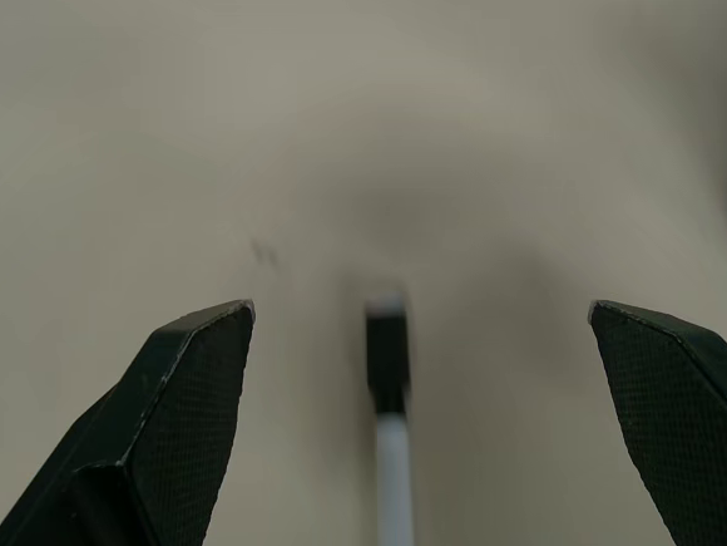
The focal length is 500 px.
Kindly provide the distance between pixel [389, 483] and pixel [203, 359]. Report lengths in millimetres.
The 3D distance between pixel [389, 483] and pixel [203, 359] comes to 73 millimeters.
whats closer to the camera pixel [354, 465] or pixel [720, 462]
Pixel [354, 465] and pixel [720, 462] differ in depth, and the closer of them is pixel [720, 462].
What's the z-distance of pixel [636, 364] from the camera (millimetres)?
Pixel [636, 364] sits 83 millimeters from the camera.
